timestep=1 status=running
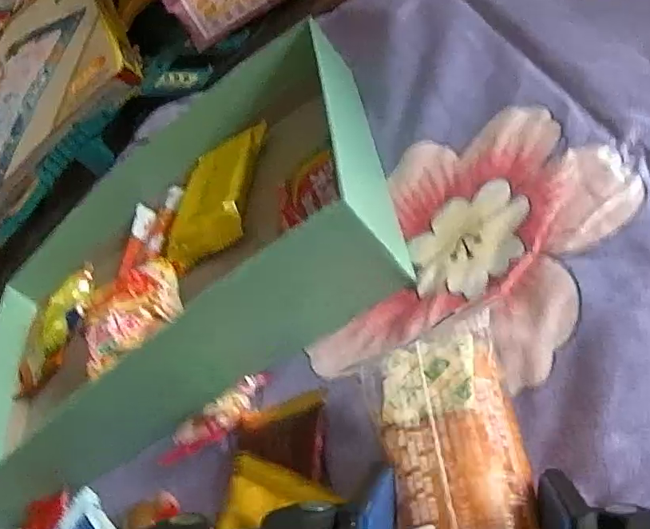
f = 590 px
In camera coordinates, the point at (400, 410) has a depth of 14.8 centimeters.
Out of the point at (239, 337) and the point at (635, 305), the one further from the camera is the point at (239, 337).
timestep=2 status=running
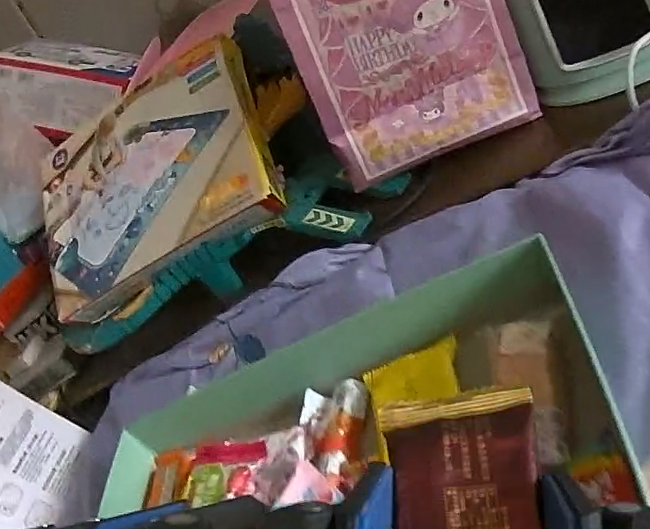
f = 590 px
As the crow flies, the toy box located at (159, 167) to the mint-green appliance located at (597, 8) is 48.7 centimeters.
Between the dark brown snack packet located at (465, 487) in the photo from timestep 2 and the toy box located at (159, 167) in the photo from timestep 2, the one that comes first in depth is the dark brown snack packet.
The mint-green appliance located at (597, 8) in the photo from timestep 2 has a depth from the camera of 49.9 centimeters.
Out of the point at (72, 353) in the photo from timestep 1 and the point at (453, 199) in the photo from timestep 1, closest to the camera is the point at (453, 199) in the photo from timestep 1.
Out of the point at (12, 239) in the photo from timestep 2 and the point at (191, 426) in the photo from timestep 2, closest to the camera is the point at (191, 426) in the photo from timestep 2.
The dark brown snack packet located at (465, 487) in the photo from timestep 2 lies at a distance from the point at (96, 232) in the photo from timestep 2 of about 62.4 centimeters.
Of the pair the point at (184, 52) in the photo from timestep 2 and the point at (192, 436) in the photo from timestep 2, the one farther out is the point at (184, 52) in the photo from timestep 2.
